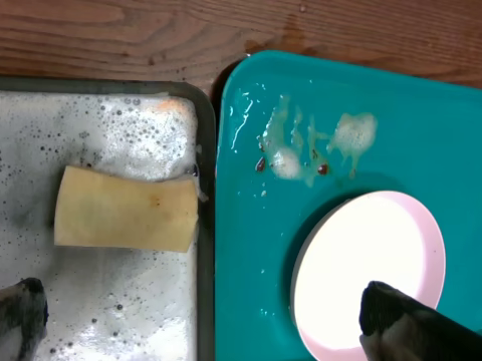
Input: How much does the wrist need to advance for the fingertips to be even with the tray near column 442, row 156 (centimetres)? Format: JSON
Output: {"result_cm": 26.0}
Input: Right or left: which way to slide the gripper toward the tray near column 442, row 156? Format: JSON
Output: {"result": "right"}
